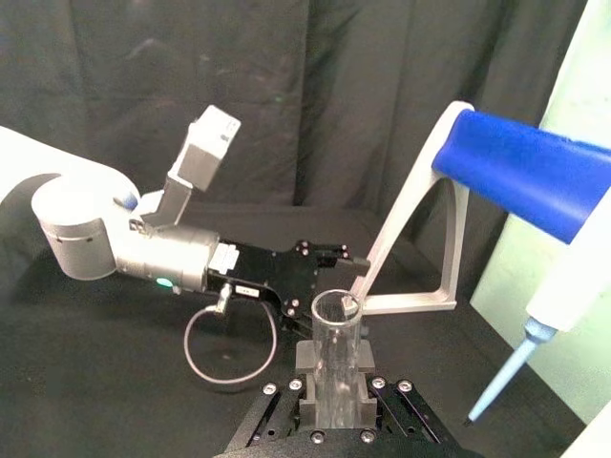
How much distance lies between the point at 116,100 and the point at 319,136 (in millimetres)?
377

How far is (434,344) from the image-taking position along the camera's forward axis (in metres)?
0.475

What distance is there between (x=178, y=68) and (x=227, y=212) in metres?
0.271

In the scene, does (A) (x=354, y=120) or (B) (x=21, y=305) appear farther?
(A) (x=354, y=120)

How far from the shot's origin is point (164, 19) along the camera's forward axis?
61.1cm

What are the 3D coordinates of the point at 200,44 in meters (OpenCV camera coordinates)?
(-0.178, -0.315, 0.634)

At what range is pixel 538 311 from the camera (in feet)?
0.801

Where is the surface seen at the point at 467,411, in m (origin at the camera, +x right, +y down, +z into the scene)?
(0.169, 0.190, 0.388)

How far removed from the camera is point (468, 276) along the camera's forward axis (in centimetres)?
94.9

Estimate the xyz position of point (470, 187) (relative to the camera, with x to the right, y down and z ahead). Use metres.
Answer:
(0.162, -0.041, 0.366)

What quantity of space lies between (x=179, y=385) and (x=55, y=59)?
1.913 ft

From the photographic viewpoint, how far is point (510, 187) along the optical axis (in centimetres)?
32.2

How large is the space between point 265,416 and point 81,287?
16.98 inches

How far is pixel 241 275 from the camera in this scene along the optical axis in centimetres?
33.3

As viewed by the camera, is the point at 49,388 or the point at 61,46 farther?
the point at 61,46

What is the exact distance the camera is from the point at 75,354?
376mm

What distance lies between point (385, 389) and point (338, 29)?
67.4 cm

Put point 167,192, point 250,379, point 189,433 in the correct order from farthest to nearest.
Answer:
1. point 250,379
2. point 189,433
3. point 167,192

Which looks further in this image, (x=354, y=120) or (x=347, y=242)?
(x=354, y=120)

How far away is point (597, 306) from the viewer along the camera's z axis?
670 mm

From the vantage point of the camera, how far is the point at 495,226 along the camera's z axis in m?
0.869

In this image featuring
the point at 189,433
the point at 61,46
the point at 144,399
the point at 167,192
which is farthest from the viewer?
the point at 61,46

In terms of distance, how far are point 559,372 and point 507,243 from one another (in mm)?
283
